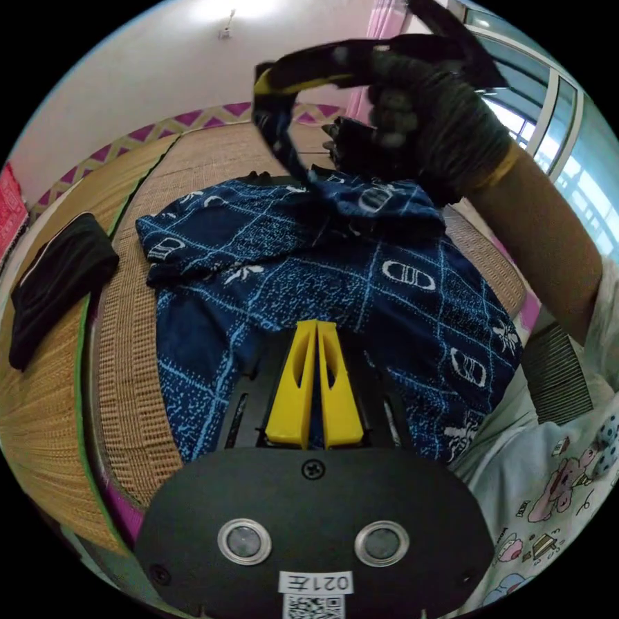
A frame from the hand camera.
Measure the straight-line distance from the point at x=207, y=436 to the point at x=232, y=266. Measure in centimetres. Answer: 17 centimetres
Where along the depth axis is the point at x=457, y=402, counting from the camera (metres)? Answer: 0.15 metres
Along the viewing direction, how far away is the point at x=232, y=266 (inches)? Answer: 8 inches
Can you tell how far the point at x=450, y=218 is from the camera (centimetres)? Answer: 39 centimetres
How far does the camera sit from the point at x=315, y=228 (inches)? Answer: 10 inches
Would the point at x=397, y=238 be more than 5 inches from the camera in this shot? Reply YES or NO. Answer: YES
